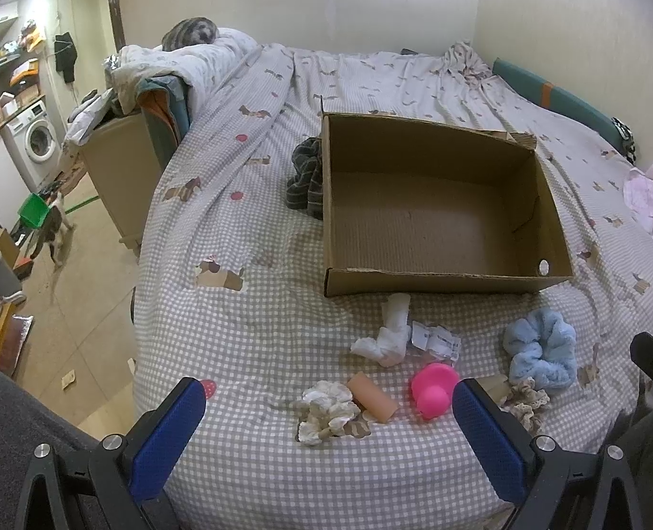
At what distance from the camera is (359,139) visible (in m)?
0.330

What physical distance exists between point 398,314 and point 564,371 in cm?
19.0

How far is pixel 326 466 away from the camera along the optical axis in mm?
186

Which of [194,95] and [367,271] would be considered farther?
[194,95]

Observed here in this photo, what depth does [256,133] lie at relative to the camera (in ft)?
1.839

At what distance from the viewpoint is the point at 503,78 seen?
3.800 feet

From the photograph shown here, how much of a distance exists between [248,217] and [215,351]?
20.4cm

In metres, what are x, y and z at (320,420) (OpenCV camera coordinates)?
(-0.005, 0.122, 0.210)

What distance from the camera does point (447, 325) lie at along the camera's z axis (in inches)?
11.39

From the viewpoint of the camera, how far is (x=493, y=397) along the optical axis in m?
0.230

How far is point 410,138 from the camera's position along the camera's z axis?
0.324m

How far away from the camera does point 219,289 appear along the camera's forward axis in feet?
1.036

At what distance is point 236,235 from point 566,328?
0.411m

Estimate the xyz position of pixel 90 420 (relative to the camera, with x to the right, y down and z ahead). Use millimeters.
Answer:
(-593, 366, 477)

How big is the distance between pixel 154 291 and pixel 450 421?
379 millimetres

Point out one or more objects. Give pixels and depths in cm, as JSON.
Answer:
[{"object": "cardboard box", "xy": [442, 284], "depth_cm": 26.7}, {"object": "bed", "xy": [261, 312], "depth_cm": 29.6}]

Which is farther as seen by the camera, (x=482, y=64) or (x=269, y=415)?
(x=482, y=64)

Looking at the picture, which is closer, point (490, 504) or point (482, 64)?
point (490, 504)
